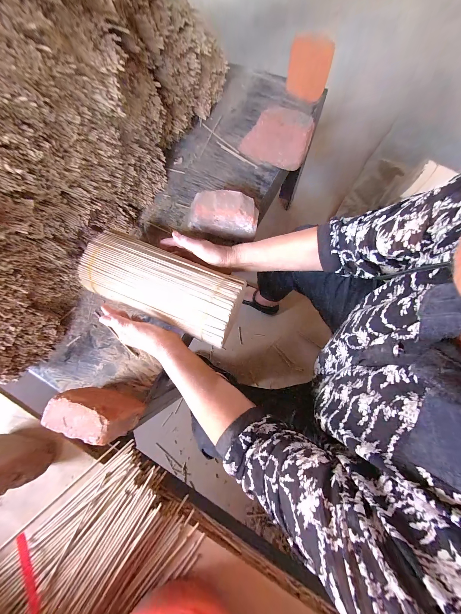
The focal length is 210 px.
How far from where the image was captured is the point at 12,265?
38.4 centimetres

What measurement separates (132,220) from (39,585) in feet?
2.321

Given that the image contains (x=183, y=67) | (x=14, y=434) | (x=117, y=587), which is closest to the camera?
(x=117, y=587)

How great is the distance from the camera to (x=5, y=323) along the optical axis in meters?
0.378

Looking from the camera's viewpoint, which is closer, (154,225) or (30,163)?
(30,163)

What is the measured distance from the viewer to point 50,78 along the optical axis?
11.99 inches

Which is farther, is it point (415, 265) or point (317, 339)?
point (317, 339)

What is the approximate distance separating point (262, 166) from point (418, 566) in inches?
27.37

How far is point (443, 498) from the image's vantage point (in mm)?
130

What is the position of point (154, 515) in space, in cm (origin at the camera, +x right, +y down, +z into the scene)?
(-12.6, 34.5, 33.9)

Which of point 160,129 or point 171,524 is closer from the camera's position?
point 171,524

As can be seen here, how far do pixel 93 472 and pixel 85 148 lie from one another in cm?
61.4

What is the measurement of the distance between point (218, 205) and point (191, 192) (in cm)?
19.8

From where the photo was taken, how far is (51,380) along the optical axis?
45.2 centimetres

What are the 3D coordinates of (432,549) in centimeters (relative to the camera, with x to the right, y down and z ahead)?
(12.0, 14.4, 12.1)

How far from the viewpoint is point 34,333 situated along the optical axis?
42.1 centimetres

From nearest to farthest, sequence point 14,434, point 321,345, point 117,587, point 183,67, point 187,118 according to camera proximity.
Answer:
point 117,587 → point 14,434 → point 183,67 → point 187,118 → point 321,345

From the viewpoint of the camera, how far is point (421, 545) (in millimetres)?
125

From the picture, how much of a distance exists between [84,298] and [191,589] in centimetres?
57.8

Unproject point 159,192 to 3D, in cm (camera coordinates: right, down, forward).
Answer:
(-19.8, -32.1, 57.3)

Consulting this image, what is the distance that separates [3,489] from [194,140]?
0.875 meters

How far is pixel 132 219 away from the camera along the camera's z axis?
53.9 cm

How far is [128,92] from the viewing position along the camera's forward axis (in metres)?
0.416
